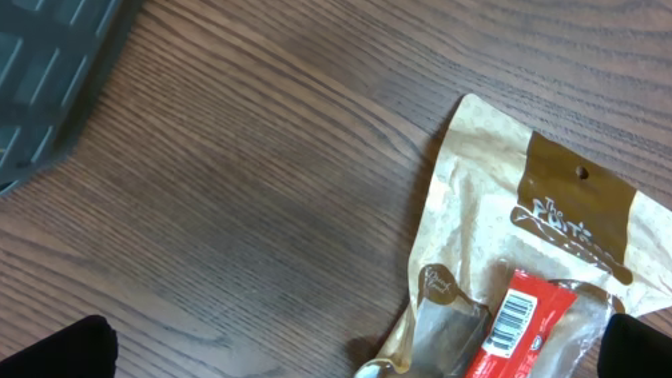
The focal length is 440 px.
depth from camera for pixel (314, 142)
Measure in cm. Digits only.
24.6
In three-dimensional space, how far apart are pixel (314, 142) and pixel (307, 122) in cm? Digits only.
1.2
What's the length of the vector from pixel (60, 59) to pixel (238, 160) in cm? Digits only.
9.8
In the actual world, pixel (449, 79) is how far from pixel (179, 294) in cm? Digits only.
20.0
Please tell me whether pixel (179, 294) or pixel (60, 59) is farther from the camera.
pixel (179, 294)
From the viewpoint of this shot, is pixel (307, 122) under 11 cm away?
No
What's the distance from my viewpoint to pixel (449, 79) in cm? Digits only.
24.0
